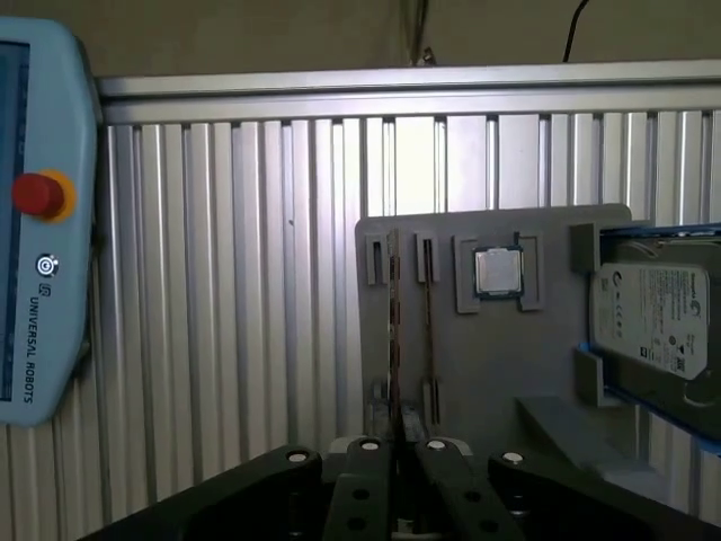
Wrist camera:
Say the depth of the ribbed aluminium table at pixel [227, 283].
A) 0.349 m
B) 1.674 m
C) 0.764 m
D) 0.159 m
A
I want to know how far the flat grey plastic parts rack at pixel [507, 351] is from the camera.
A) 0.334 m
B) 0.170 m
A
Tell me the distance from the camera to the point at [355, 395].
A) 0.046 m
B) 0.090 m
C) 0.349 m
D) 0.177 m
C
